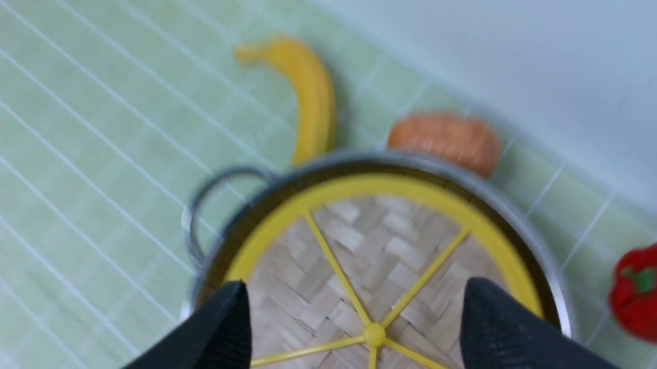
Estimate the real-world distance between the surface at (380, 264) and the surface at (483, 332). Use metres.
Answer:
Looks like 0.195 m.
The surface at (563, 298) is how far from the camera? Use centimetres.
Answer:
The surface at (563, 298) sits about 31.0 cm away.
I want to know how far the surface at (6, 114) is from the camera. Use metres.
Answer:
Estimated at 0.473 m.
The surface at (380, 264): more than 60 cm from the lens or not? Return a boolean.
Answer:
False
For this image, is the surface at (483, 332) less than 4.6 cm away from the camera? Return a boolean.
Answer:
False
